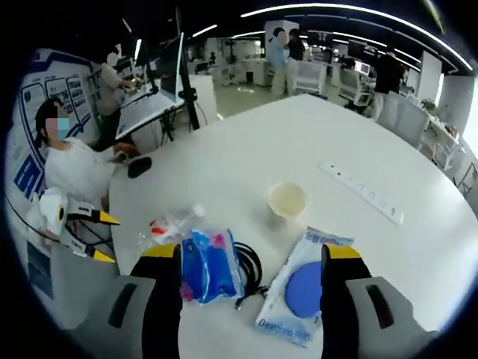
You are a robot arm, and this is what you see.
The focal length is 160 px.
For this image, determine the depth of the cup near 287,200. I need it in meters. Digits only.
0.255
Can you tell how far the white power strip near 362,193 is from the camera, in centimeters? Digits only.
33.7
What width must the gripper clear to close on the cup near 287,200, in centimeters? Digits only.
6.2
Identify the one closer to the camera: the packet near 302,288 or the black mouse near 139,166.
packet
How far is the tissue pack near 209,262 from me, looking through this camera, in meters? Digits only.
0.219
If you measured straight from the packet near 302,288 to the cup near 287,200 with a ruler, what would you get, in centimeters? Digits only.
15.7
